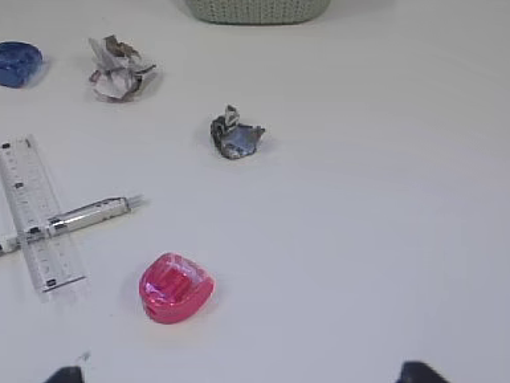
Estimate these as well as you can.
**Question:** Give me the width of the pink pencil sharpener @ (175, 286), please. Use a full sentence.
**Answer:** For the pink pencil sharpener @ (175, 286), the width is 4.3 centimeters.

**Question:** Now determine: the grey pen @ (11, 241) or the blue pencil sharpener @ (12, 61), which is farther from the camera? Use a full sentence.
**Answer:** From the camera's viewpoint, the farther of the grey pen @ (11, 241) and the blue pencil sharpener @ (12, 61) is the blue pencil sharpener.

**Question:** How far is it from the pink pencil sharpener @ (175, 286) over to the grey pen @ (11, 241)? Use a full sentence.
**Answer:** The grey pen @ (11, 241) lies at a distance from the pink pencil sharpener @ (175, 286) of about 11.5 centimeters.

